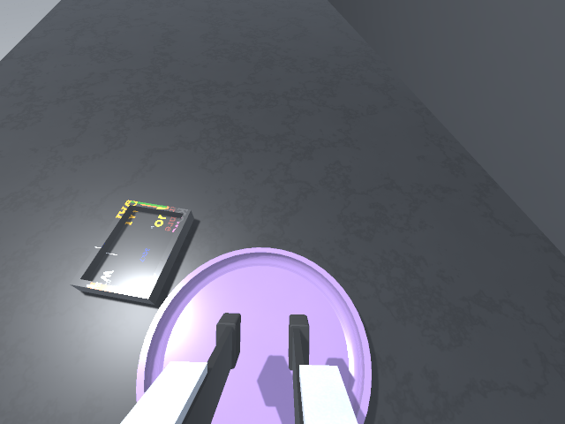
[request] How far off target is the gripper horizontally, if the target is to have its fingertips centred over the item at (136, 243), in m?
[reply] 0.13 m
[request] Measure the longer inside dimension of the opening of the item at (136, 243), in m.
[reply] 0.07 m
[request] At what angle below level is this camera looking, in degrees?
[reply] 53°
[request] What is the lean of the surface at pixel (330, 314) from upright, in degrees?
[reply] 89°
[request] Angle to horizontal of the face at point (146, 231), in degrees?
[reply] 0°
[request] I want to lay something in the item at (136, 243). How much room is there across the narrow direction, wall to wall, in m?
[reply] 0.05 m
